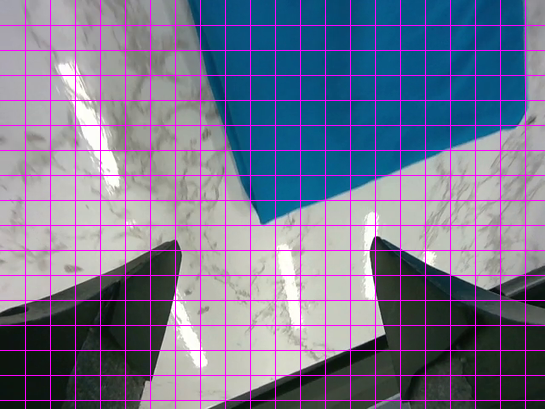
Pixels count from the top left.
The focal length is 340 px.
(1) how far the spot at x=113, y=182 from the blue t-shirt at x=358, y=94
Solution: 164 millimeters
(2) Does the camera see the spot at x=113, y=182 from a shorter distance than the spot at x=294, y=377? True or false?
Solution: true
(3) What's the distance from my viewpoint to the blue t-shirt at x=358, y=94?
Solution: 215 millimeters
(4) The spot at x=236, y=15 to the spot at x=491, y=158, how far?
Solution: 265 millimeters
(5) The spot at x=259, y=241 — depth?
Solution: 263 millimeters
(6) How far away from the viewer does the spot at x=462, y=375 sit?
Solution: 75 millimeters
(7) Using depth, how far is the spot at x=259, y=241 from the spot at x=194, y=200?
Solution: 64 millimeters
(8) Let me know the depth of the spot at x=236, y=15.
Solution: 176 millimeters
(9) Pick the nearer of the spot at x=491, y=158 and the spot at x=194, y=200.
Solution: the spot at x=194, y=200
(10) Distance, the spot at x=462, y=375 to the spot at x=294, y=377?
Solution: 334 millimeters
